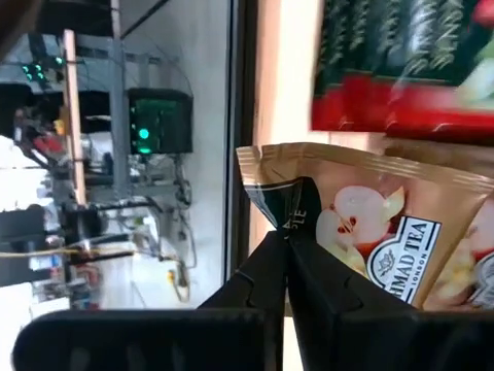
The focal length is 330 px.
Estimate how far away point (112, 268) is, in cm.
393.8
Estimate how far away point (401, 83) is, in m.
0.10
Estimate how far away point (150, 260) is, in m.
3.00
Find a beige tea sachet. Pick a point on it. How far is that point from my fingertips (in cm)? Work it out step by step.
Where the fingertips would meet: at (288, 247), depth ≈ 11.0 cm
Beige tea sachet: at (390, 242), depth ≈ 9.7 cm
Forward = object depth - fingertip depth = 9.7 - 11.0 = -1.3 cm
Right of the fingertips ≈ 2.9 cm
Down from the fingertips ≈ -0.4 cm
Total distance = √(forward² + right² + down²) = √((-1.3)² + 2.9² + (-0.4)²) = 3.2 cm
